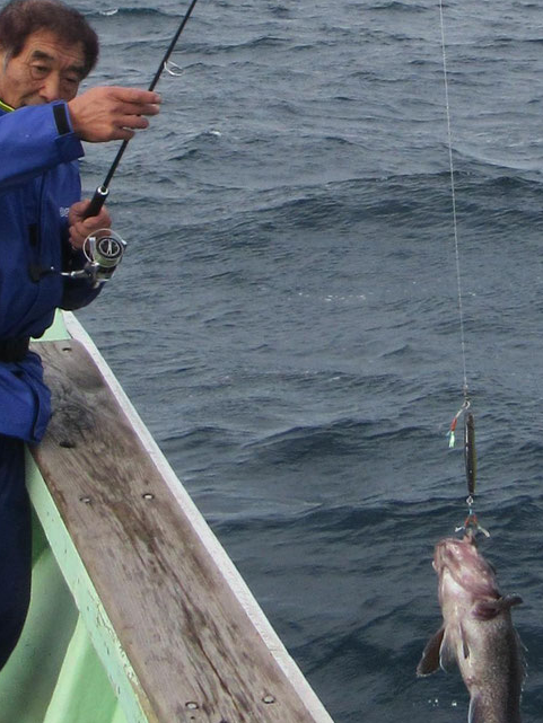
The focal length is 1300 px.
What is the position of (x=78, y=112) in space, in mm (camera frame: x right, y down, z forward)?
(-374, -485, 2536)

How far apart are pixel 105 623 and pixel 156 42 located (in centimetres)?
2914

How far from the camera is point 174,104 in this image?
21.1m

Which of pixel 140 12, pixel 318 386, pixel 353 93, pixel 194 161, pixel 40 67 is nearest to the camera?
pixel 40 67

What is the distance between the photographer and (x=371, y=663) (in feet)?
17.8

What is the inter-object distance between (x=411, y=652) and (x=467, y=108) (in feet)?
49.8

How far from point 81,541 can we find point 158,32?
3172cm

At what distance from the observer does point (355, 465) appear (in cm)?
727

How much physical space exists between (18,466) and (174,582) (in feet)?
2.02

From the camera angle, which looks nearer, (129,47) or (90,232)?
(90,232)

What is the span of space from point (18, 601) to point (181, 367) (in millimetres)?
5747

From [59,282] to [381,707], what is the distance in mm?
2862

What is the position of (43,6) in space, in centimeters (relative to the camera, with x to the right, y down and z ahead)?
(-48, -74, 273)

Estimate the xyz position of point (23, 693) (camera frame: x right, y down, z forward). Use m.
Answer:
(-0.63, 0.85, 3.40)

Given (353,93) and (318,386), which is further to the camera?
(353,93)

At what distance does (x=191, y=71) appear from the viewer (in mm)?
24985

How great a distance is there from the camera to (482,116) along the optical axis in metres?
18.9

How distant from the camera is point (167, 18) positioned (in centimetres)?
3739

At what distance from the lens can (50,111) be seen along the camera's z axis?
2515 mm

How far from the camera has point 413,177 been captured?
14178 mm

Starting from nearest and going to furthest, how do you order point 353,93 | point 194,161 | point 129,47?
point 194,161 < point 353,93 < point 129,47

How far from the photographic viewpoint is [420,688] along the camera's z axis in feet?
17.3
